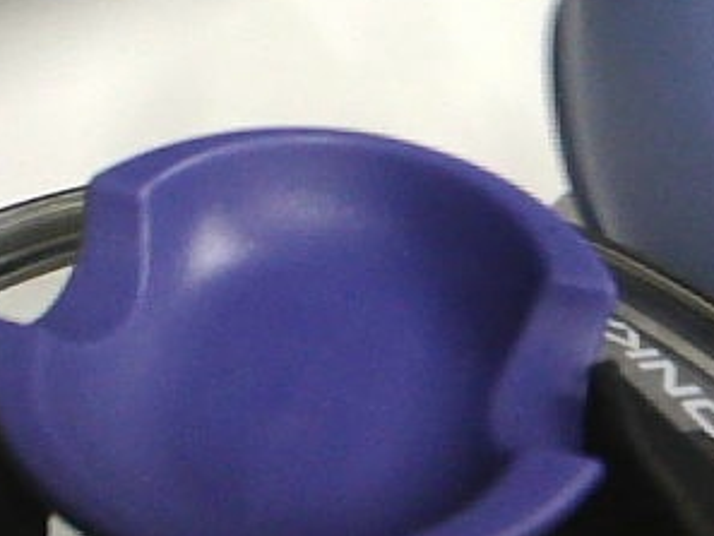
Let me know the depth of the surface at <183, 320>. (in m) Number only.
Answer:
0.117
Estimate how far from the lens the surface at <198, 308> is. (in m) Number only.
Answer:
0.119
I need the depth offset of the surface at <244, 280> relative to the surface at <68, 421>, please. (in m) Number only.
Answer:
0.021
